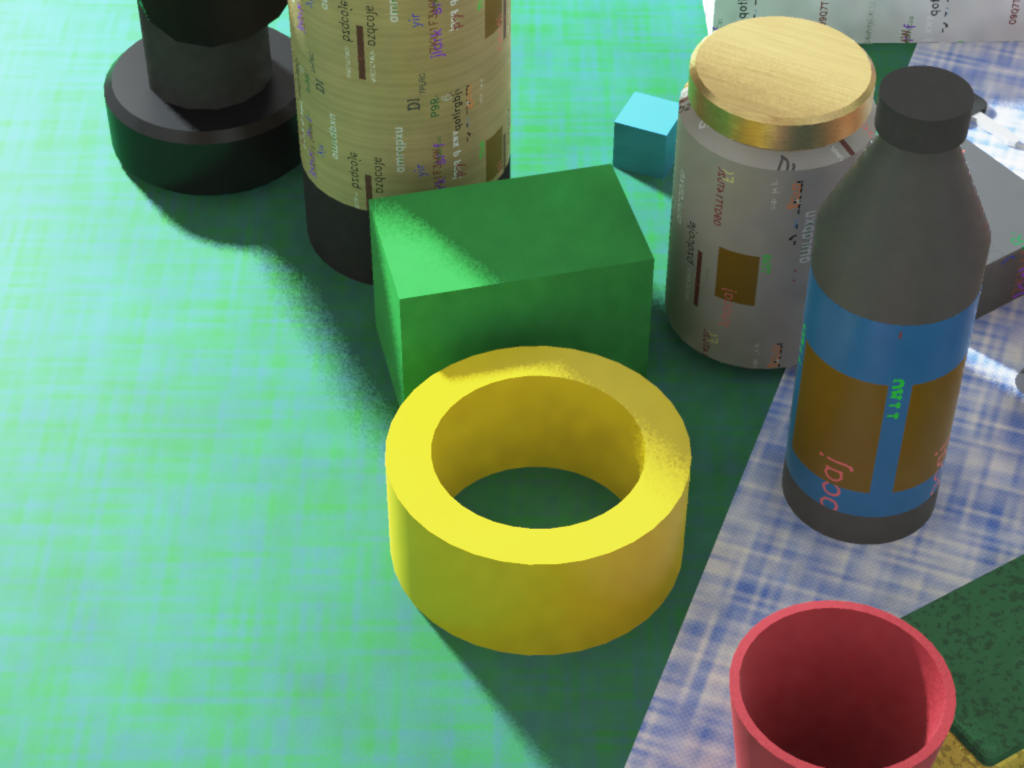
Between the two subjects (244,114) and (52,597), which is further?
(244,114)

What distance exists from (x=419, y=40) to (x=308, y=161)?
0.300 feet

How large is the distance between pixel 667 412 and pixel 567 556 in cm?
7.8

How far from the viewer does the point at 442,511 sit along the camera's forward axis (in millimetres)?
707

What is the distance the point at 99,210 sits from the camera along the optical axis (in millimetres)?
901

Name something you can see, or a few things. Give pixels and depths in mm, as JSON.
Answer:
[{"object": "jar", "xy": [759, 180], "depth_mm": 756}, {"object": "block", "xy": [646, 136], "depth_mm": 906}]

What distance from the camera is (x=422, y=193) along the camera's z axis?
2.638ft

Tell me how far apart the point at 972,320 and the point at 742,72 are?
13.1cm

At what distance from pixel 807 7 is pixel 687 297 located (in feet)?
0.75

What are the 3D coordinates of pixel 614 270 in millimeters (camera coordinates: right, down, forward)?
(38, -43, 775)

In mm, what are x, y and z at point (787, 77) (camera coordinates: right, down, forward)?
(101, -113, 759)

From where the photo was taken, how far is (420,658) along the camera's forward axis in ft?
2.37

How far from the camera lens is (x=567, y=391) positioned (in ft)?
2.49

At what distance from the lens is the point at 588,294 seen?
30.71 inches

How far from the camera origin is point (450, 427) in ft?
2.46

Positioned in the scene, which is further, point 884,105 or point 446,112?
point 446,112

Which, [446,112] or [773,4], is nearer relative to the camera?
[446,112]

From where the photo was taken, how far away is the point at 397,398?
81.4cm
